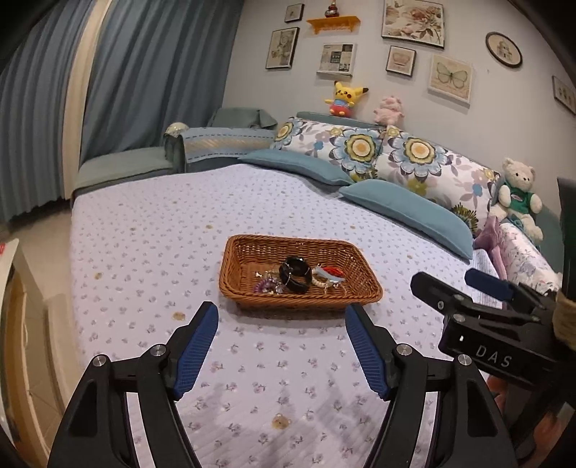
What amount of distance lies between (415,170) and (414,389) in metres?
1.10

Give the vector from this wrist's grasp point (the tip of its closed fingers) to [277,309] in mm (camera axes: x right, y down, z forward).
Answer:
(-11, 79, 258)

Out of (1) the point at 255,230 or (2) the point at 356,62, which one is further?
(2) the point at 356,62

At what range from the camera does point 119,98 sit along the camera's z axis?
129.3 centimetres

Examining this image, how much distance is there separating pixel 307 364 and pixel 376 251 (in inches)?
18.16

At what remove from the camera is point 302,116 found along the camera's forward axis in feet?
4.66

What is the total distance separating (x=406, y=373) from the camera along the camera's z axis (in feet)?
0.20

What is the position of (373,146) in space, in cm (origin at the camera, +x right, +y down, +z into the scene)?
(49.4, -54.5, 105.6)

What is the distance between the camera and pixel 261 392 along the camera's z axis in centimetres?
24.5

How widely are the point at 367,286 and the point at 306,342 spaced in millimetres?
168

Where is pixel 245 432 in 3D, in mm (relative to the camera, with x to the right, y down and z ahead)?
(-45, 218, 190)

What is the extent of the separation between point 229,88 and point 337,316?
258.9 cm

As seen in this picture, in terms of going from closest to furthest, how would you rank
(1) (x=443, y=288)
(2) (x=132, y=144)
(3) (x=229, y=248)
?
(1) (x=443, y=288) → (3) (x=229, y=248) → (2) (x=132, y=144)

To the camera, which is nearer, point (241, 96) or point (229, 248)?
point (229, 248)

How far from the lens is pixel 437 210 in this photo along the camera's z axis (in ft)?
2.51

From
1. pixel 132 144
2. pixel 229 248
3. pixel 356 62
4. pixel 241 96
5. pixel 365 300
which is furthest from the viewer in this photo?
pixel 241 96

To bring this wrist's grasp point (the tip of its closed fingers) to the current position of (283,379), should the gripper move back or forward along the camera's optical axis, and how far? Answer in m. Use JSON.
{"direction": "forward", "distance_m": 0.138}

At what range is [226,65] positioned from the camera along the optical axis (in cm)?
187.1

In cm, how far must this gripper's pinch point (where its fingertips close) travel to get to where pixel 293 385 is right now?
20.3

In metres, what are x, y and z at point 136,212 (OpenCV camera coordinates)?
(-0.474, -0.110, 0.602)

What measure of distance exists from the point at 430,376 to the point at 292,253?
1.439 feet

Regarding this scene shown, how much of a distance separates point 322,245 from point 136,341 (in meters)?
0.42

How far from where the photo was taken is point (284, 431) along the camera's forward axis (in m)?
0.20

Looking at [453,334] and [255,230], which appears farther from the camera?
[255,230]

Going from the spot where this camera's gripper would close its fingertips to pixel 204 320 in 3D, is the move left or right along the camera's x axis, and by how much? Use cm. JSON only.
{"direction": "left", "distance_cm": 3.9}

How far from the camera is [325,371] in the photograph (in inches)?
11.27

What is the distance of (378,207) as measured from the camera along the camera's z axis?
856mm
